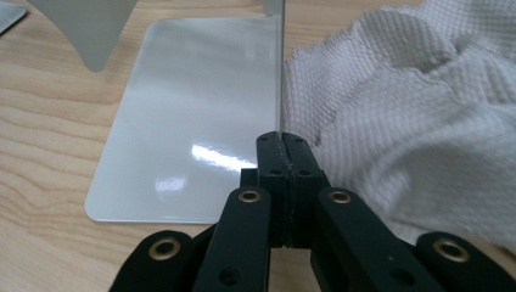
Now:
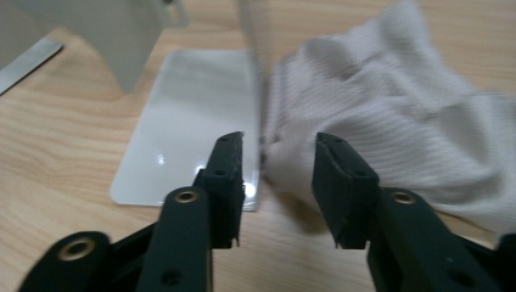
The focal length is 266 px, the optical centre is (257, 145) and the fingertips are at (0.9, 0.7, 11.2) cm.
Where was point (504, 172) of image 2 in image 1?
out of view
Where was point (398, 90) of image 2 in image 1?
[510, 93]
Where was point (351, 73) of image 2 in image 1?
[437, 63]
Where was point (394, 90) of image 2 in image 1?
[505, 93]
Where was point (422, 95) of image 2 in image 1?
out of view
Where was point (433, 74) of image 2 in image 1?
out of view
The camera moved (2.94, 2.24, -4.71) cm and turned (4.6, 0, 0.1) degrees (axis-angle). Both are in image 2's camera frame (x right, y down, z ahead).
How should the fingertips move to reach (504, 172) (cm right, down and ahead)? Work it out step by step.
Same point in image 1: out of view, so can't triangulate
Depth by eye ≈ 12.6 cm
Right of the camera = (x − centre x) × depth ÷ focal length = (504 − 257) × 12.6 ÷ 266 = 11.7 cm
Down from the camera = (y − centre y) × depth ÷ focal length = (172 − 145) × 12.6 ÷ 266 = 1.3 cm
From the fingertips = (right, down, depth) − fingertips = (11.7, 1.3, 12.6) − (0.9, 0.7, 11.2) = (10.8, 0.6, 1.4) cm
Is that point where the fingertips would close? no
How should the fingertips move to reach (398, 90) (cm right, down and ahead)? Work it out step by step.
Same point in image 1: (510, 93)
Lens distortion: small
Corrected for the turn = (510, 93) rotated by (-4.6, 0, -0.1) degrees = (507, 114)
Shift in x = 507 − 398 = 109 px
Pixels from centre = 507 − 257 = 250 px
Depth = (focal length × move right − pixels from centre × move ahead) ÷ shift = (266 × 2.94 − 250 × (-4.71)) ÷ 109 = (782.04 − (-1177.5)) ÷ 109 = 1959.54 ÷ 109 = 18.0 cm
Right of the camera = (x − centre x) × depth ÷ focal length = (398 − 257) × 18.0 ÷ 266 = 9.5 cm
Down from the camera = (y − centre y) × depth ÷ focal length = (90 − 145) × 18.0 ÷ 266 = -3.7 cm
From the fingertips = (right, down, depth) − fingertips = (9.5, -3.7, 18.0) − (0.9, 0.7, 11.2) = (8.6, -4.4, 6.8) cm
Is that point where the fingertips would close? no
